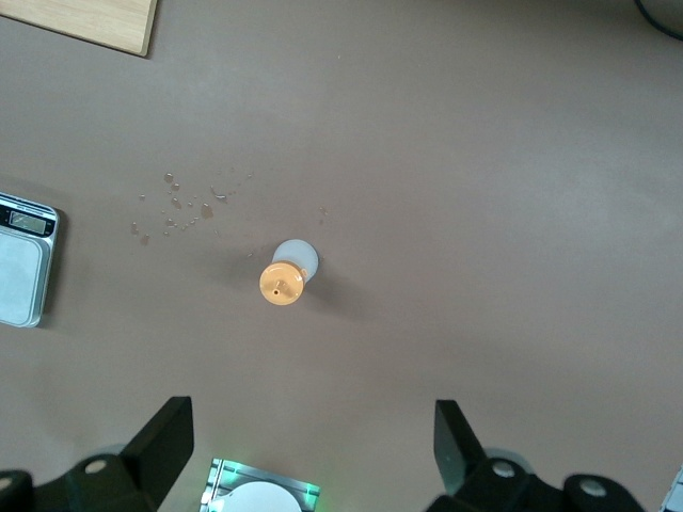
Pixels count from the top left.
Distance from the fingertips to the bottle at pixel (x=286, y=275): 34 centimetres.
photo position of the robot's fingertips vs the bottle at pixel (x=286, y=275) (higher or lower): Lower.
